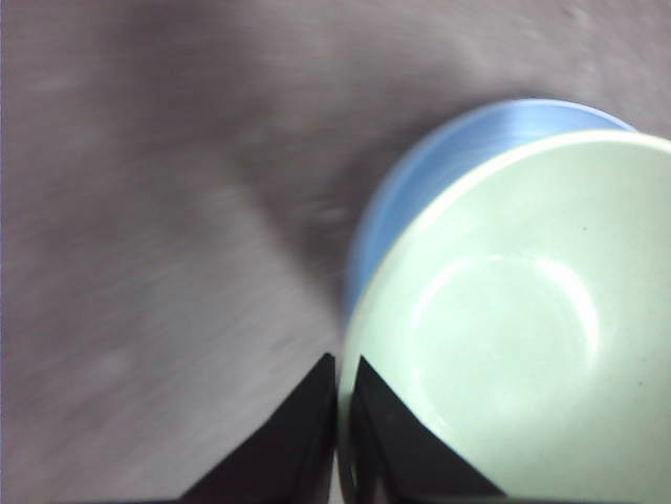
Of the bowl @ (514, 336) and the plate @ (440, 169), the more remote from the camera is the plate.
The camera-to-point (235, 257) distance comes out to 9.5 inches.
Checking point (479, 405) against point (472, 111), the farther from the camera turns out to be point (472, 111).
